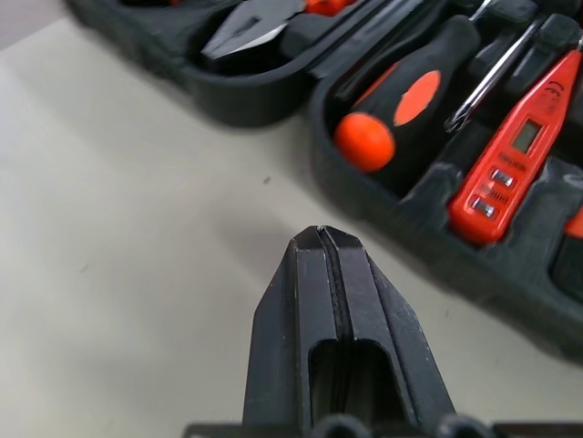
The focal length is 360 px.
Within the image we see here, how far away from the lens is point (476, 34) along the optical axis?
147 mm

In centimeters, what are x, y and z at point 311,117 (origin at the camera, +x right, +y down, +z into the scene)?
(0.7, -3.4, 11.7)

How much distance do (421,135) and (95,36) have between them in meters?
0.160

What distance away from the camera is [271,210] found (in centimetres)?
13.1

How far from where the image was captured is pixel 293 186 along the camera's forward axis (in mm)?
136

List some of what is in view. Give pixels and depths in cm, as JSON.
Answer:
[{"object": "orange tester pen", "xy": [515, 164], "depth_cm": 11.7}]

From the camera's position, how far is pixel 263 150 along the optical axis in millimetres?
144

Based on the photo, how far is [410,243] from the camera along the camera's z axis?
11.2cm

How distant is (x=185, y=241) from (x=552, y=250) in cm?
11.5

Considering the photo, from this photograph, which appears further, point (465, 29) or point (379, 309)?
point (465, 29)

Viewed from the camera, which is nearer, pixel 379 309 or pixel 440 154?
pixel 379 309

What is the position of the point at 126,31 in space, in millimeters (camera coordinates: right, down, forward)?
(-63, -73, 137)

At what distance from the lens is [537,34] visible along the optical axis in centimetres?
15.0

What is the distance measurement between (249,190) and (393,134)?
0.181 ft

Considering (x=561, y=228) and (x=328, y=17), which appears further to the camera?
(x=328, y=17)

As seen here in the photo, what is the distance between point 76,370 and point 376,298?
0.306ft

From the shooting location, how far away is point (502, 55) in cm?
14.6

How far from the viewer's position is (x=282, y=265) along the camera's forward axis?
0.078 metres
